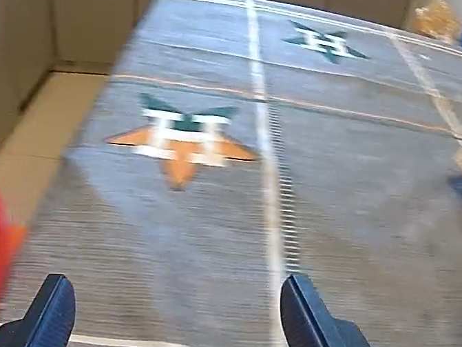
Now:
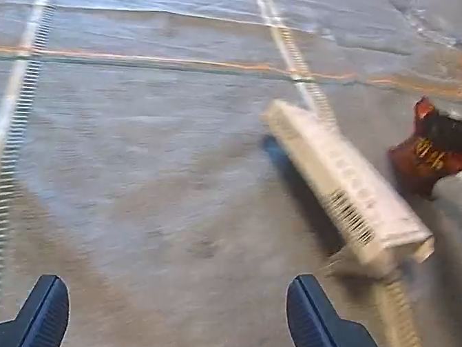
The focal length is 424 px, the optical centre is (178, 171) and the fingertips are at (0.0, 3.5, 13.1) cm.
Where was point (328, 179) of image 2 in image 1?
out of view
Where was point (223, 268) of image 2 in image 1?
[443, 263]
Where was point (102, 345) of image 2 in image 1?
[383, 311]
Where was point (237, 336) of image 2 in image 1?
[461, 309]
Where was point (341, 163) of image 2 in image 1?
out of view
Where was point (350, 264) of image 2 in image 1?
out of view
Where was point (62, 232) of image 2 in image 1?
[338, 231]
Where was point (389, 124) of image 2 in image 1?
out of view
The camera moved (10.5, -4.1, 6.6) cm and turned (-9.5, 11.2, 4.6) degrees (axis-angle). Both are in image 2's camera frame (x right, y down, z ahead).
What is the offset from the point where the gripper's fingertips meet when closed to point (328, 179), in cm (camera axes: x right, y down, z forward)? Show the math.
Match in image 1: out of view, so can't triangulate
Depth ≈ 20.7 cm
Right of the camera ≈ 7.6 cm
Down from the camera ≈ 0.4 cm
Offset = (right, down, depth) - fingertips = (7.6, 0.4, 20.7) - (0.0, 3.5, 13.1) = (7.6, -3.1, 7.6) cm
Would the fingertips close on that exact spot? no
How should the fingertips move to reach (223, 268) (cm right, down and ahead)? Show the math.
Match in image 1: (443, 263)
Lens distortion: too large to triangulate
Depth ≈ 20.1 cm
Right of the camera = (x - centre x) * depth / focal length = (223 - 178) * 20.1 / 424 = 2.1 cm
Down from the camera = (y - centre y) * depth / focal length = (268 - 171) * 20.1 / 424 = 4.6 cm
Offset = (right, down, depth) - fingertips = (2.1, 4.6, 20.1) - (0.0, 3.5, 13.1) = (2.1, 1.1, 7.0) cm
Would the fingertips close on that exact spot? no
